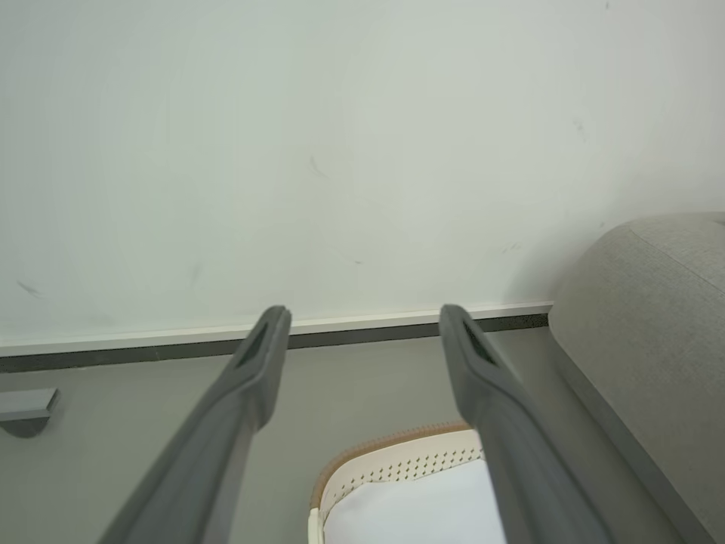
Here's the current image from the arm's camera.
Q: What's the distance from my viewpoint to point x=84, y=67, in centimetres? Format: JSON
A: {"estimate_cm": 44.0}
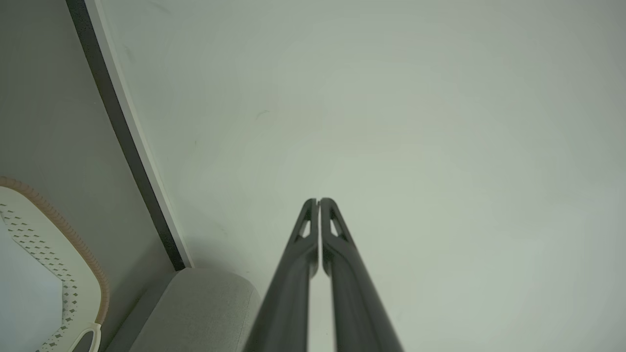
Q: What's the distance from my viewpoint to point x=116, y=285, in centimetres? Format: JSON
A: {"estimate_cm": 58.5}
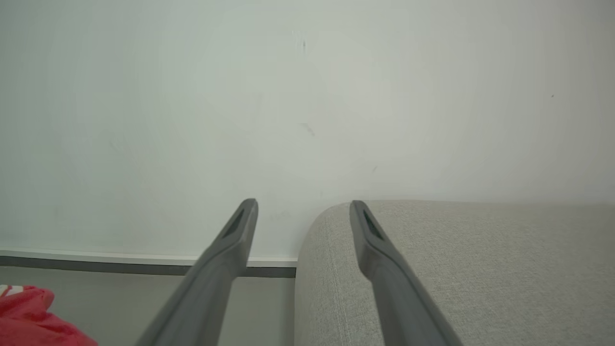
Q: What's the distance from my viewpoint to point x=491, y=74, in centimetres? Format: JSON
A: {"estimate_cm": 45.8}
